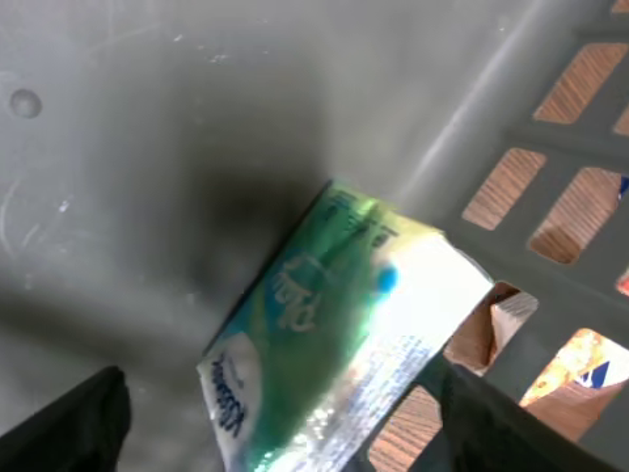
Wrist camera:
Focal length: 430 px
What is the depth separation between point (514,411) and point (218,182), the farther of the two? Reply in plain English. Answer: About 4.8cm.
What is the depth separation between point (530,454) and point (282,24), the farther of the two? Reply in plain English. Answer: About 4.9cm.
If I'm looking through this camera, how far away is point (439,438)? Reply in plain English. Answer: Looks like 10.5cm.
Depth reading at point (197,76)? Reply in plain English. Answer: Point (197,76) sits about 11.0cm away.
